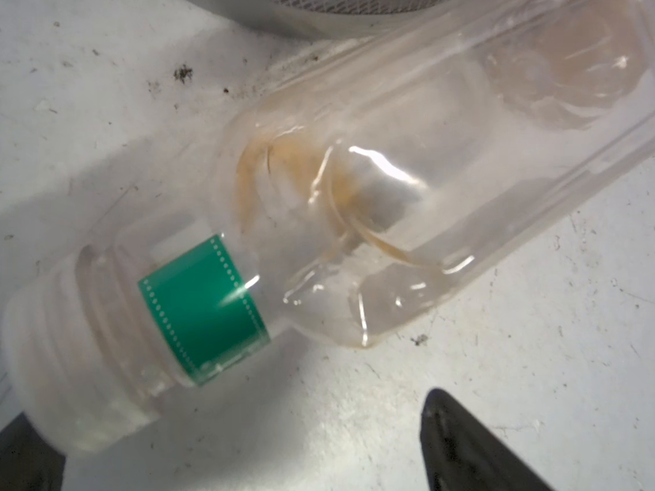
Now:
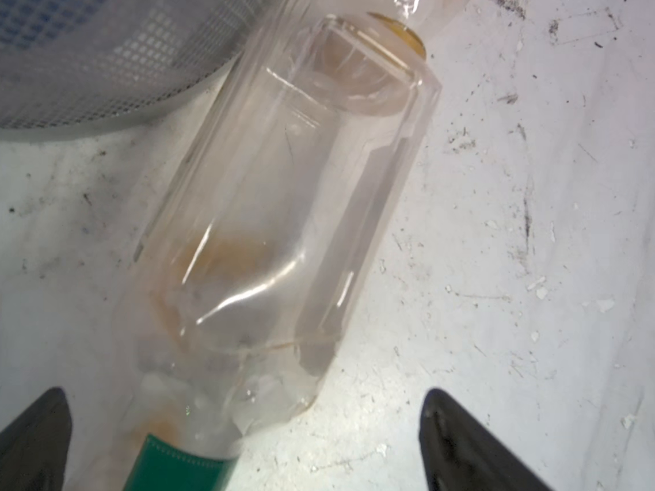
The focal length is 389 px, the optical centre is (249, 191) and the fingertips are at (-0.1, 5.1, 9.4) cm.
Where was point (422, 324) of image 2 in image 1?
[586, 310]
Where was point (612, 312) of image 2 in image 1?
out of view
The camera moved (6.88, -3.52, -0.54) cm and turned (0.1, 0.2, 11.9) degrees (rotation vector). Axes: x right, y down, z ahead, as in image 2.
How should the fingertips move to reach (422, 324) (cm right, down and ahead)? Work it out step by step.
In image 1: (586, 310)
Lens distortion: small
With the camera's turn undone = (586, 310) rotated by (-0.1, -0.2, -11.9) degrees = (601, 239)
Parallax in x = 601 - 422 = 179 px
Pixels from centre = 601 - 249 = 352 px
Depth = (focal length * move right - pixels from centre * move ahead) / parallax = (389 * 6.88 - 352 * (-0.54)) / 179 = (2676.32 - (-190.08)) / 179 = 2866.4 / 179 = 16.0 cm
Right of the camera: about 7.1 cm
Down from the camera: about 5.1 cm
From the fingertips = (right, down, depth) - fingertips = (7.1, 5.1, 16.0) - (-0.1, 5.1, 9.4) = (7.2, 0.0, 6.6) cm
Is that point where the fingertips would close? no
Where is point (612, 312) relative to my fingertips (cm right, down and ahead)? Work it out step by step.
In image 1: out of view, so can't triangulate
Estimated depth: about 18.2 cm
Right of the camera: about 17.0 cm
Down from the camera: about 5.3 cm
From the fingertips = (right, down, depth) - fingertips = (17.0, 5.3, 18.2) - (-0.1, 5.1, 9.4) = (17.1, 0.2, 8.8) cm
Is that point where the fingertips would close? no
